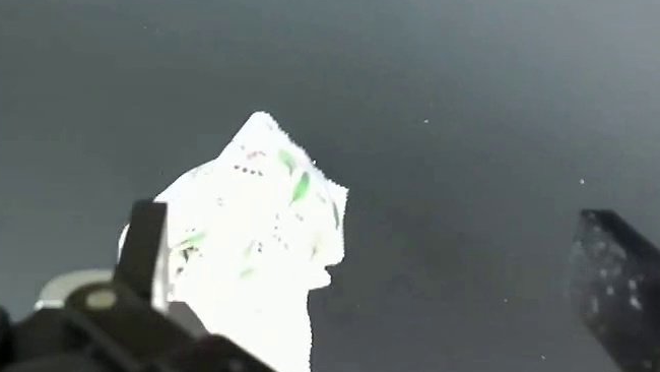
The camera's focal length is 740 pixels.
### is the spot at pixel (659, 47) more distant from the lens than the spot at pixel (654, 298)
Yep.

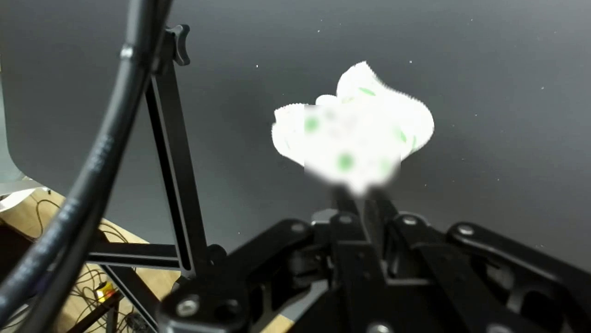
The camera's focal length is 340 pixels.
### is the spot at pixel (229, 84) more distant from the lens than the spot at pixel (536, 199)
Yep.

